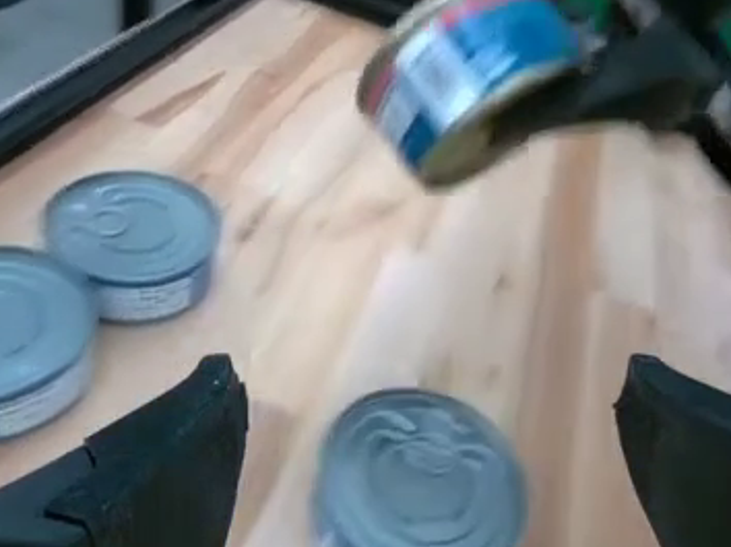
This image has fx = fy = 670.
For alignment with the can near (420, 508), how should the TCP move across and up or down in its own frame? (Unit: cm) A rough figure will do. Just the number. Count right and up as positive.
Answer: (1, -12)
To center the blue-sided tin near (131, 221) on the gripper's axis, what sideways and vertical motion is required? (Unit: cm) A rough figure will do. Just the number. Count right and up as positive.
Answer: (-14, -4)
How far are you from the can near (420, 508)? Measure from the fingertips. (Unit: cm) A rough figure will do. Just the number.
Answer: 17
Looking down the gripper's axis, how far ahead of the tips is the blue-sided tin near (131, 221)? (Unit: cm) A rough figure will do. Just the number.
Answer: 24
